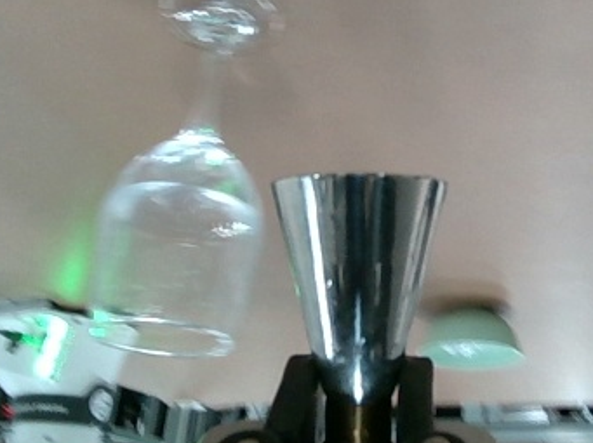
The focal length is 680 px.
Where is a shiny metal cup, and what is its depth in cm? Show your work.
Pixel: (357, 230)
Edges: (359, 174), (359, 403)
Apparent size = 403 - 174 = 229 px
Real size ~ 4.9 cm
Distance from the camera = focal length * real size / apparent size = 680 * 4.9 / 229 = 14.6 cm
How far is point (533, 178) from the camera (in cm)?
57.2
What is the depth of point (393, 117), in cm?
49.5
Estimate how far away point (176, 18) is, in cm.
40.3
